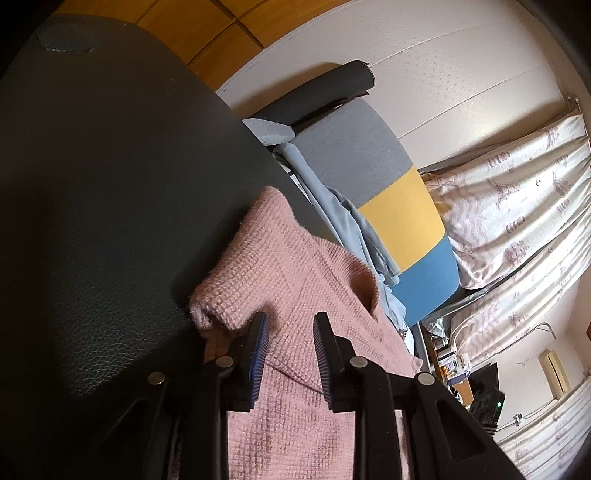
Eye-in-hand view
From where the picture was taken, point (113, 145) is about 11.0 centimetres away.
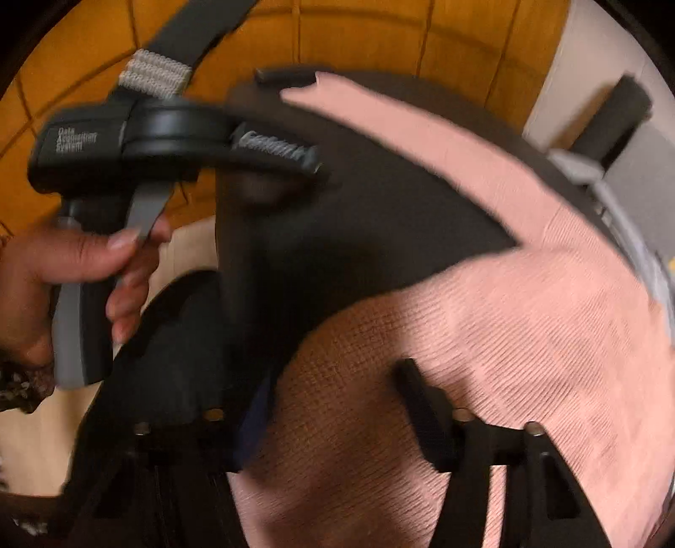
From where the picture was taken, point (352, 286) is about 14.8 centimetres away.
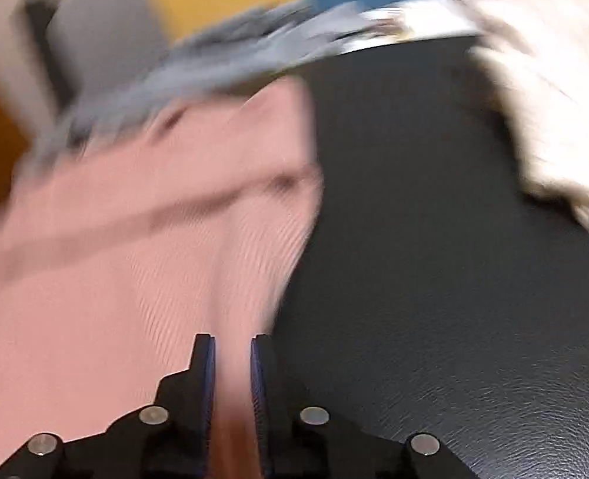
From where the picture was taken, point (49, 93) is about 99.9 centimetres away.
